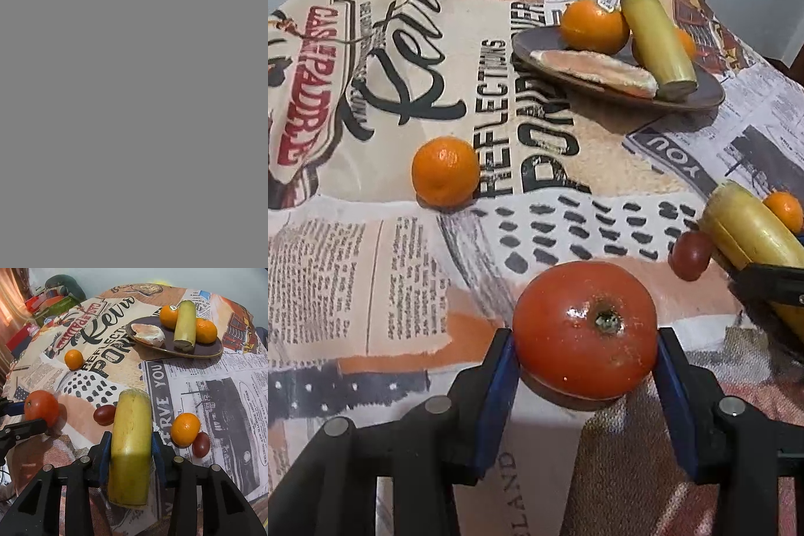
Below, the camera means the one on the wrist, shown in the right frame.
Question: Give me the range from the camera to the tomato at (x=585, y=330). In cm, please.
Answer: 9.9 cm

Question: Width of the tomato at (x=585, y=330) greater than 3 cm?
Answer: yes

